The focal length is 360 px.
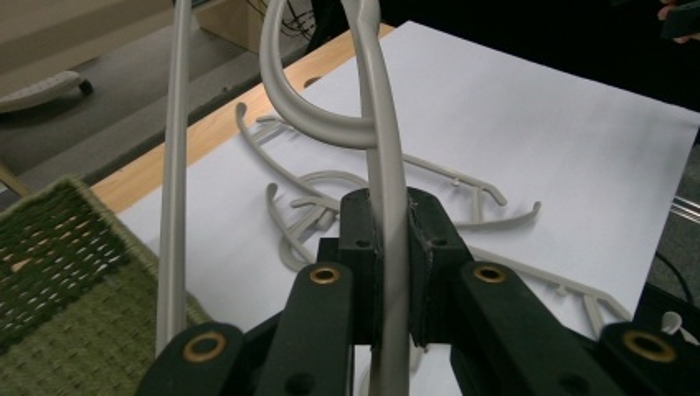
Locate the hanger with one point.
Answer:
[385,205]

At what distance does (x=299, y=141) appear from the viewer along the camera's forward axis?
49.2 cm

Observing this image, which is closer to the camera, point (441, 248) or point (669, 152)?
point (441, 248)

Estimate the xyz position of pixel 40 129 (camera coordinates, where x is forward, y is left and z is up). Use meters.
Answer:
(1.449, 1.262, 0.275)

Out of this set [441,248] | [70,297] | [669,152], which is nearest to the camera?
[441,248]

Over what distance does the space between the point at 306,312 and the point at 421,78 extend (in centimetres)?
57.9

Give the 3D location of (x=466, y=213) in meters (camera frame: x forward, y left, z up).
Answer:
(0.406, -0.133, -0.019)

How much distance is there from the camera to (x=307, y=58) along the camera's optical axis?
656 millimetres

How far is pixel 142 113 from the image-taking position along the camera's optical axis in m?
1.50

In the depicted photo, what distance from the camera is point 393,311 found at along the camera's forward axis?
8.6cm

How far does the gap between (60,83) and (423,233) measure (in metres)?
1.92

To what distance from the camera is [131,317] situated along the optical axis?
13.00 inches

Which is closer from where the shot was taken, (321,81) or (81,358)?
(81,358)

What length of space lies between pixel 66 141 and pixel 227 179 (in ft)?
4.49

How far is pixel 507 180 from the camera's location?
0.44 m

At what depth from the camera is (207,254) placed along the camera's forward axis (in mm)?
379

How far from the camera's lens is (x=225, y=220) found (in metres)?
0.41

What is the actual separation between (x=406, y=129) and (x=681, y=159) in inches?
13.74
